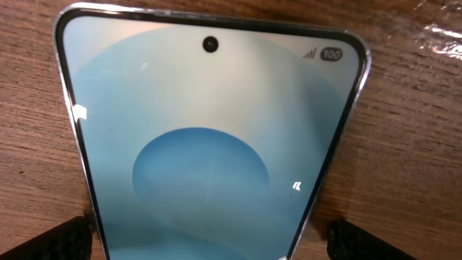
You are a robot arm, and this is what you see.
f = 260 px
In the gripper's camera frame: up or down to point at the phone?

up

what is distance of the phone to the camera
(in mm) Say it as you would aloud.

sixty-seven millimetres

